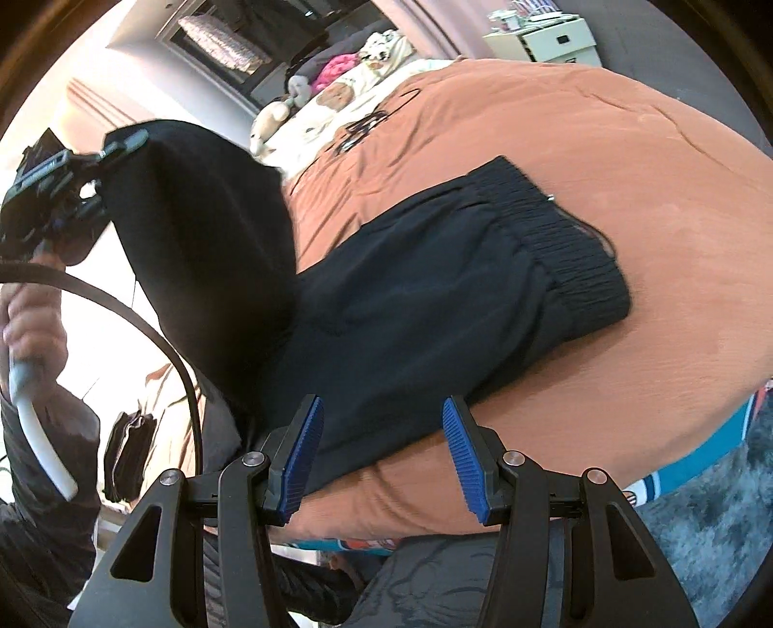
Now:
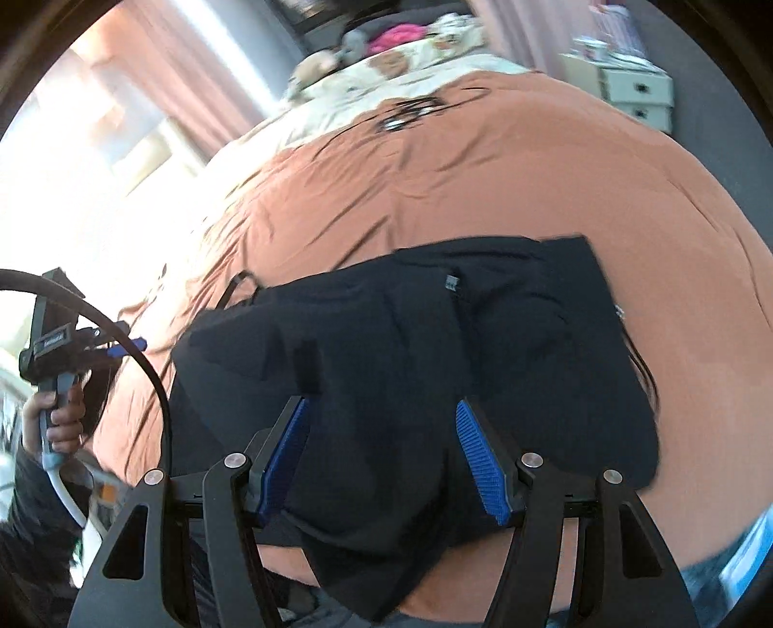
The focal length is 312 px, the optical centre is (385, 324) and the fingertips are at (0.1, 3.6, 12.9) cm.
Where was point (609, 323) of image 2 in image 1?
[546, 210]
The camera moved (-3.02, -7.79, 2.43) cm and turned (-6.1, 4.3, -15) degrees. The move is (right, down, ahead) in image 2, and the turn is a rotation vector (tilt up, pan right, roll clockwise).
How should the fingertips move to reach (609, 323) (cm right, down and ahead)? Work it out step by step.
In image 1: (546, 210)
Lens distortion: too large to triangulate
Depth by eye ≈ 18.7 cm
Right of the camera ≈ 16.6 cm
Down from the camera ≈ -0.1 cm
Offset = (right, down, depth) − fingertips = (16.6, -0.1, 18.7) − (0.1, 3.6, 12.9) = (16.5, -3.7, 5.8) cm
Between the fingers? no
